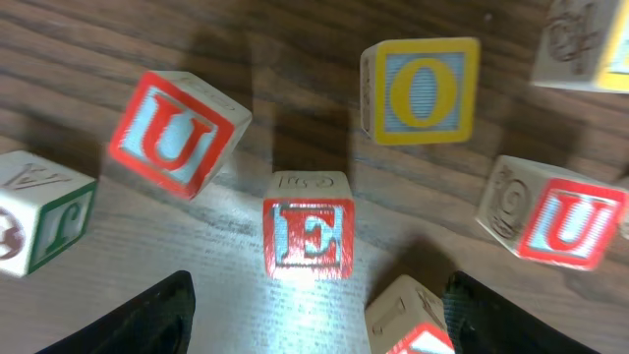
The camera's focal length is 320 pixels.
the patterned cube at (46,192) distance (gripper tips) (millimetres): 98
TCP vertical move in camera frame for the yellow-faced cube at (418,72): up
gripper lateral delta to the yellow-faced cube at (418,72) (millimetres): 30 to the right
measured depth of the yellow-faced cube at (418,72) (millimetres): 91
